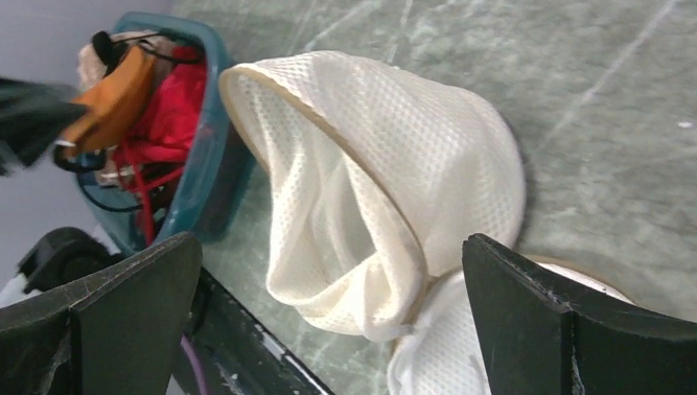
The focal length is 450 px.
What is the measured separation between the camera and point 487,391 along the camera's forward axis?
27.2cm

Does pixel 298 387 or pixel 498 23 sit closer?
pixel 498 23

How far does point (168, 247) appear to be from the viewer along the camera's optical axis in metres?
0.126

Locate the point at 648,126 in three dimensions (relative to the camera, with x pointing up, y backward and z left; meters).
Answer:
(0.037, -0.234, -0.157)

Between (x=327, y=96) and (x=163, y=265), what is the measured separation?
0.146 metres

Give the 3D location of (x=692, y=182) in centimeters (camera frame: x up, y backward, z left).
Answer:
(0.7, -21.7, -16.7)

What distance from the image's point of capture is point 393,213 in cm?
24.8

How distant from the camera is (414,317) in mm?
274

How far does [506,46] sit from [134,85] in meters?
0.350

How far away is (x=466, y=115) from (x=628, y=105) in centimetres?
8.5

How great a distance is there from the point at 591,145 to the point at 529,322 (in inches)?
7.56

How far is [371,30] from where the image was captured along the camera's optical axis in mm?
387

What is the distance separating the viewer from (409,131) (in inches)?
9.70

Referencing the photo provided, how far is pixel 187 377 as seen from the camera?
1.614 ft

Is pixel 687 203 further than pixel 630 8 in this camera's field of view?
No

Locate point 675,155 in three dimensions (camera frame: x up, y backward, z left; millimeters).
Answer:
(21, -224, -163)

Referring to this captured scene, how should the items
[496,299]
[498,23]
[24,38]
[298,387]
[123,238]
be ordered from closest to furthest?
[496,299]
[498,23]
[298,387]
[123,238]
[24,38]

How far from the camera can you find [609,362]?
67 millimetres

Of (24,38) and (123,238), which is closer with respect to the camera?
(123,238)

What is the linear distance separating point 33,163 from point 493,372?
438mm

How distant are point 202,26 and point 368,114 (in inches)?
10.25

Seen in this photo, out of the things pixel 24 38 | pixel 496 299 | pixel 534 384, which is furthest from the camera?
pixel 24 38

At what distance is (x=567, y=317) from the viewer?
7.9 centimetres
